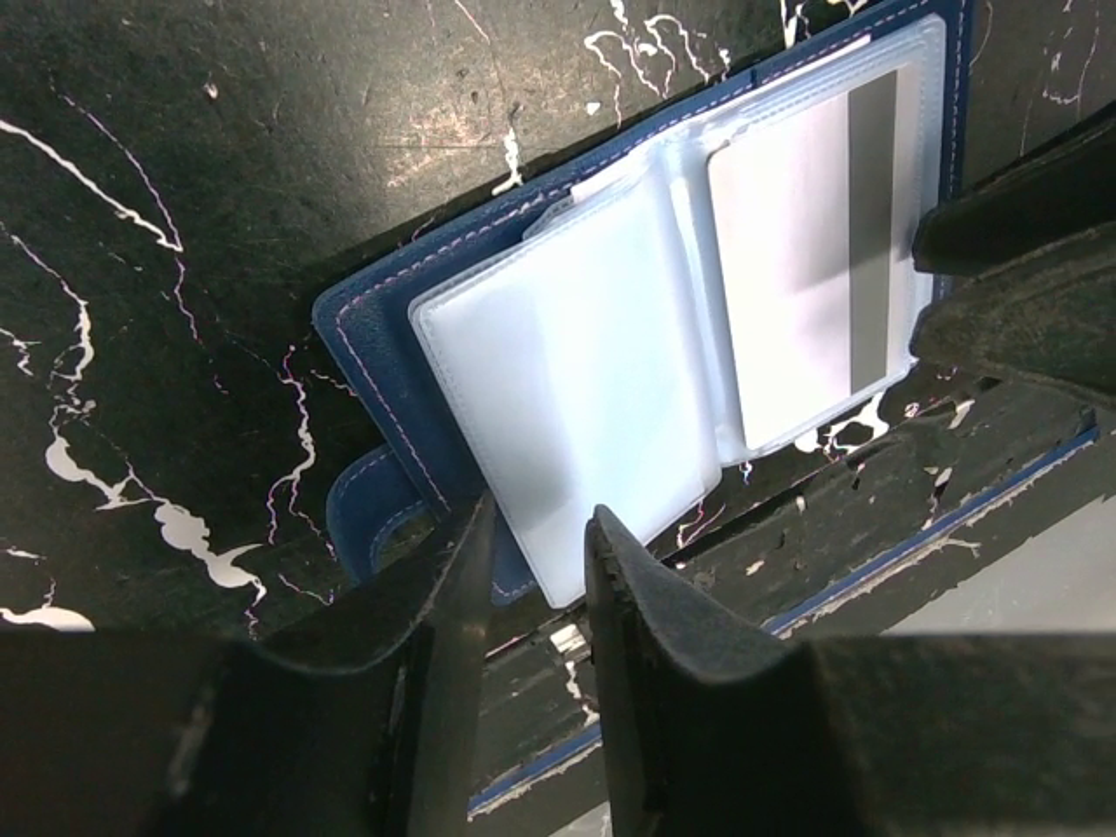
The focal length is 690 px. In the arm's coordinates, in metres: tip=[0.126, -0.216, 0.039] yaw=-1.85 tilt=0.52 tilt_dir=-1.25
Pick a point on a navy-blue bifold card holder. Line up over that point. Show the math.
Navy-blue bifold card holder: pixel (680, 300)
Where the gripper would land: (529, 499)
Offset right in the image ≈ 0.043 m
Offset up in the image ≈ 0.036 m
Image right, in the arm's axes = (cos(yaw), sin(yaw)) = (cos(-1.85), sin(-1.85)) = (-0.276, -0.961)
Image up, in the arm's axes = (-sin(yaw), cos(yaw)) = (0.961, -0.276)
Move = offset right * image right + offset up * image up = 0.043 * (-0.276, -0.961) + 0.036 * (0.961, -0.276) = (0.023, -0.051) m
Goal = tip + move = (0.126, -0.216) + (0.023, -0.051) = (0.149, -0.267) m
Distance to move = sqrt(0.023^2 + (-0.051)^2) = 0.056 m
Lined up before the move (within 0.02 m)? 0.056 >= 0.02, so no
